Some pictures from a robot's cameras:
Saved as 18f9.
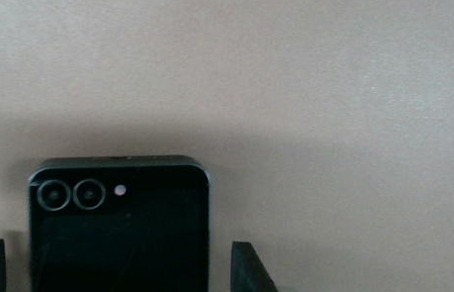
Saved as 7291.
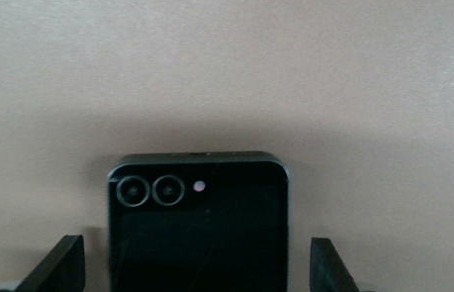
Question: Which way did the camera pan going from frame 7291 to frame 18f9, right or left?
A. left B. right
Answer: B. right

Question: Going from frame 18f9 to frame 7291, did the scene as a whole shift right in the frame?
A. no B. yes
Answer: B. yes

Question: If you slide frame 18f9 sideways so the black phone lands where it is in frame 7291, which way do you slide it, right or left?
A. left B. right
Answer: B. right

